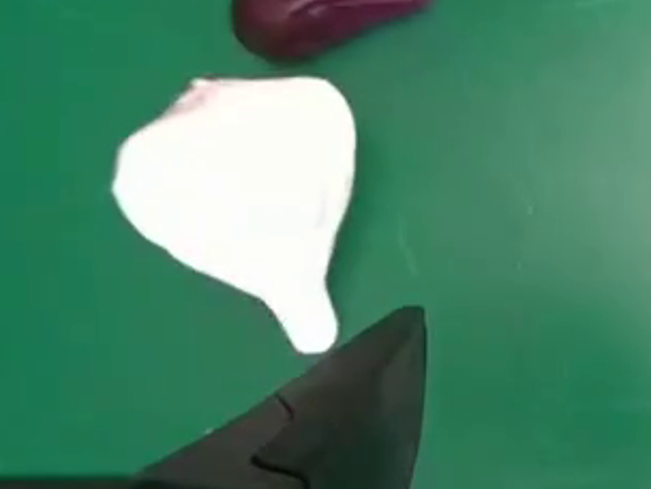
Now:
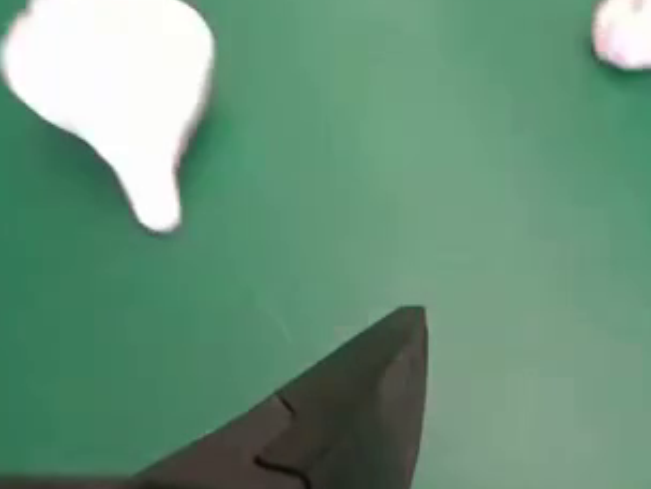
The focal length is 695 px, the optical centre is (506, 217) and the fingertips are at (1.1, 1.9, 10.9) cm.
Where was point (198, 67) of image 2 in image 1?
[342, 168]
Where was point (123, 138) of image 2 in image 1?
[265, 271]
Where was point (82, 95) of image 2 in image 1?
[211, 235]
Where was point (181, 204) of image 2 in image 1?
[337, 319]
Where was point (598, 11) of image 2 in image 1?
out of view
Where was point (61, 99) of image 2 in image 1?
[190, 241]
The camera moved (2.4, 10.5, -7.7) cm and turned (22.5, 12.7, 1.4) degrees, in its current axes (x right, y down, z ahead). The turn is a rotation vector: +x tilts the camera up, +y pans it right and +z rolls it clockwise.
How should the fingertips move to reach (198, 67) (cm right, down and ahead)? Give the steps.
Match in image 1: (342, 168)
Lens distortion: small
With the camera's turn undone = (342, 168) rotated by (-22.5, -12.7, -1.4) degrees = (153, 465)
Parallax in y = 465 − 67 = 398 px
Pixels from centre = 465 − 217 = 248 px
Depth = (focal length × move down − pixels from centre × move ahead) / parallax = (695 × 10.5 − 248 × (-7.7)) / 398 = (7297.5 − (-1909.6)) / 398 = 9207.1 / 398 = 23.1 cm
Right of the camera = (x − centre x) × depth / focal length = (198 − 506) × 23.1 / 695 = -10.2 cm
Down from the camera = (y − centre y) × depth / focal length = (67 − 217) × 23.1 / 695 = -5.0 cm
Offset = (right, down, depth) − fingertips = (-10.2, -5.0, 23.1) − (1.1, 1.9, 10.9) = (-11.3, -6.9, 12.2) cm
Between the fingers? no
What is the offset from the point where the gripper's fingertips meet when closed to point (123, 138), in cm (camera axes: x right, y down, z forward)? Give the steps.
Match in image 1: (265, 271)
Lens distortion: small
With the camera's turn undone = (265, 271) rotated by (-22.5, -12.7, -1.4) degrees = (32, 608)
Parallax in y = 608 − 138 = 470 px
Pixels from centre = 608 − 217 = 391 px
Depth = (focal length × move down − pixels from centre × move ahead) / parallax = (695 × 10.5 − 391 × (-7.7)) / 470 = (7297.5 − (-3010.7)) / 470 = 10308.2 / 470 = 21.9 cm
Right of the camera = (x − centre x) × depth / focal length = (123 − 506) × 21.9 / 695 = -12.1 cm
Down from the camera = (y − centre y) × depth / focal length = (138 − 217) × 21.9 / 695 = -2.5 cm
Offset = (right, down, depth) − fingertips = (-12.1, -2.5, 21.9) − (1.1, 1.9, 10.9) = (-13.2, -4.4, 11.0) cm
Between the fingers? no
